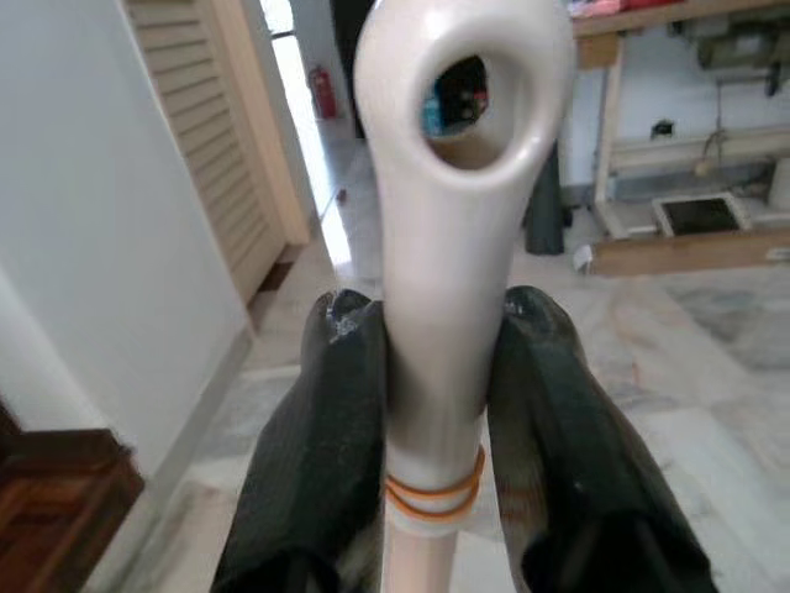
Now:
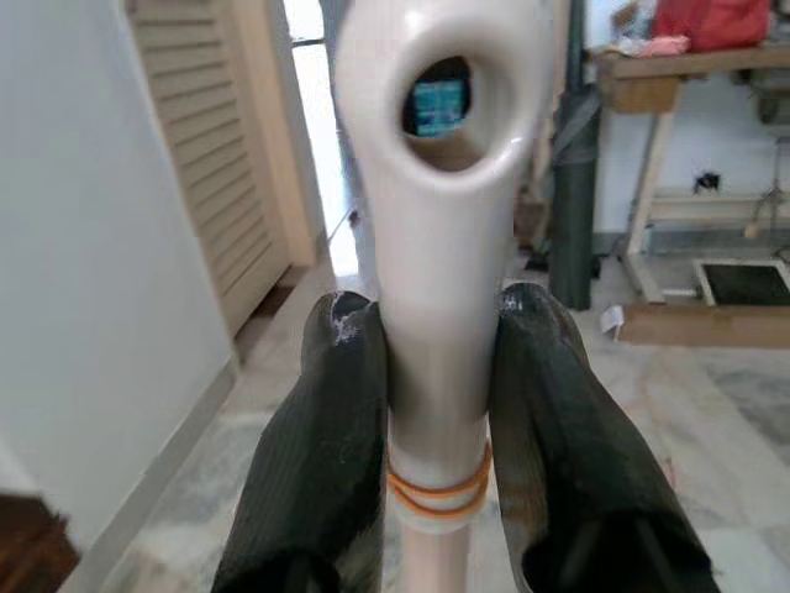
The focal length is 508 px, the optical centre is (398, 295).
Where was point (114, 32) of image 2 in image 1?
[122, 37]
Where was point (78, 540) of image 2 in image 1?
[141, 468]
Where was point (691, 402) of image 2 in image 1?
[654, 317]
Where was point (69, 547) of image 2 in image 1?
[136, 474]
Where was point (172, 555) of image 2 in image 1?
[219, 481]
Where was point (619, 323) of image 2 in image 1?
[588, 259]
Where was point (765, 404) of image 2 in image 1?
[716, 312]
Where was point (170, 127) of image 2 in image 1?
[174, 120]
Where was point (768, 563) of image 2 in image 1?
[714, 430]
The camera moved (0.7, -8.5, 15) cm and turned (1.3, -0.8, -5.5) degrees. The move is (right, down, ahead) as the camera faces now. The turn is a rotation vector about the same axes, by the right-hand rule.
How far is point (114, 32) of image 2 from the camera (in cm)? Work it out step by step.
Same point in image 1: (122, 37)
Lens distortion: small
Without the rotation = (122, 37) rotated by (-1.3, 0.8, 5.5) degrees = (159, 29)
Shift in x = 159 - 114 = 45 px
Pixels from centre = 159 - 398 = -239 px
Depth = (focal length * move right - pixels from centre * move ahead) / shift = (508 * 0.7 - (-239) * 15) / 45 = (355.6 - (-3585)) / 45 = 3940.6 / 45 = 87.6 cm
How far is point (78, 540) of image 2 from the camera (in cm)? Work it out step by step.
Same point in image 1: (141, 468)
Lens distortion: small
Without the rotation = (141, 468) rotated by (-1.3, 0.8, 5.5) degrees = (132, 454)
Shift in y = 454 - 540 = -86 px
Pixels from centre = 454 - 295 = 159 px
Depth = (focal length * move down - pixels from centre * move ahead) / shift = (508 * (-8.5) - 159 * 15) / (-86) = (-4318 - 2385) / (-86) = -6703 / (-86) = 77.9 cm
